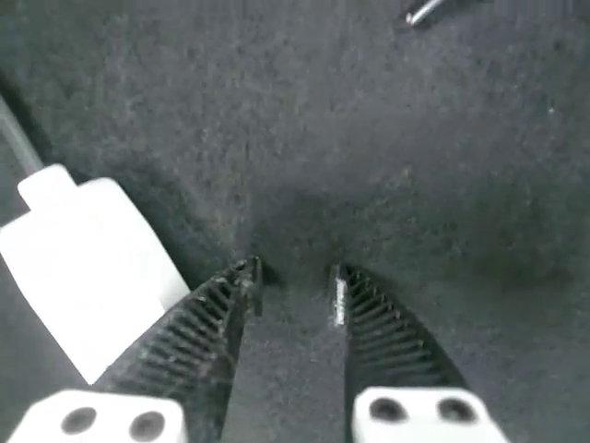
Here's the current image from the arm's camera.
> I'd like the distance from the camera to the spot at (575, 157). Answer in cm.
11.5 centimetres.
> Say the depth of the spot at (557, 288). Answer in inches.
5.1 inches.
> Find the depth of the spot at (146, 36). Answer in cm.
10.9 centimetres.
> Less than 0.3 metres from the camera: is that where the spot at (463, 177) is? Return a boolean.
True
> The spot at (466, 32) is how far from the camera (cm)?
10.5 centimetres.
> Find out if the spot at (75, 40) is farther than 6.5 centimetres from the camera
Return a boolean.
True
